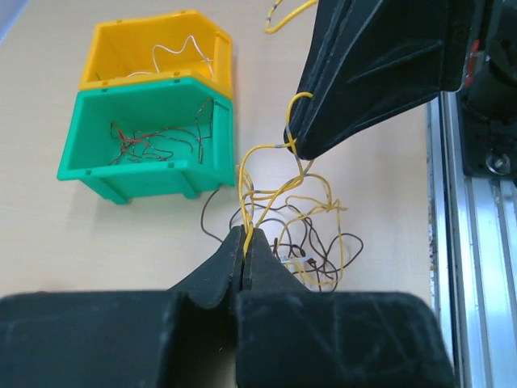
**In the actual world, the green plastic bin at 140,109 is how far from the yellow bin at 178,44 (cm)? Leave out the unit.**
12.1

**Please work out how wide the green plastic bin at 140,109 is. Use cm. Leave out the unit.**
13.1

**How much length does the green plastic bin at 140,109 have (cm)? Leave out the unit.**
18.5

